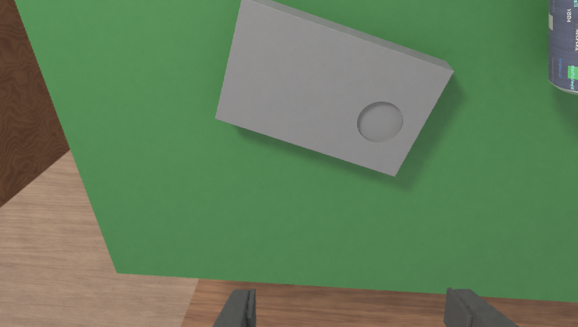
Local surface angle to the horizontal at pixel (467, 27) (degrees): 0
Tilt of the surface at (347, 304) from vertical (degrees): 0
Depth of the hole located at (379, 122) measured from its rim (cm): 0.4
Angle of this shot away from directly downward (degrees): 32
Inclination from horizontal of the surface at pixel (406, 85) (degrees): 0
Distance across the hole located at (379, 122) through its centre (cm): 3.5
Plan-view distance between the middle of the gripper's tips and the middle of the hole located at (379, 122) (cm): 3.8
